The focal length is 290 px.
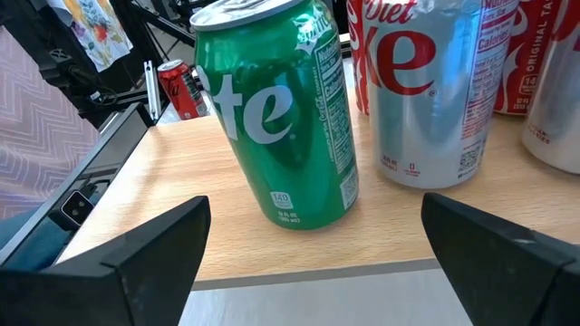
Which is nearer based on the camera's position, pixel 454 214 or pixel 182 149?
pixel 454 214

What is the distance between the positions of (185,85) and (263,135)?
21.07 inches

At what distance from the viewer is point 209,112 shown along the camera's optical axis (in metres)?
0.679

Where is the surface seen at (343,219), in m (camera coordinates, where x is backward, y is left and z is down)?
(-0.177, -0.032, 0.035)

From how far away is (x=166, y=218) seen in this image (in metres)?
0.083

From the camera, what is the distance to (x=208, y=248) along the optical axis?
0.603ft

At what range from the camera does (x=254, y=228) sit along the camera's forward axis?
18.8 cm

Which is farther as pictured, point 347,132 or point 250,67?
point 347,132

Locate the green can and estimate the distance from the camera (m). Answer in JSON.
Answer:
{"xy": [275, 118], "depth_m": 0.123}

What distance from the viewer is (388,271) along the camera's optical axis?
0.154 meters

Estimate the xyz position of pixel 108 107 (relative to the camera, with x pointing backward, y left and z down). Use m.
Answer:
(-0.819, 0.507, -0.153)

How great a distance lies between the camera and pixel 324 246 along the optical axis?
0.543 ft

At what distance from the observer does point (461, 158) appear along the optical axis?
0.543ft

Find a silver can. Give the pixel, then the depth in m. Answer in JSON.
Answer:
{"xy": [426, 91], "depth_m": 0.140}

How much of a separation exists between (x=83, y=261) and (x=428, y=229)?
10.2cm

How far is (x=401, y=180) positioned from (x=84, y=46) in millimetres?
3273

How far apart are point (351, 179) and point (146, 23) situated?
2.375 ft

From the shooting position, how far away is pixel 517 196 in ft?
0.537

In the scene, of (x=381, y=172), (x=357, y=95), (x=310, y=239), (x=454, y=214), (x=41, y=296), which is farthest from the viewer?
(x=357, y=95)
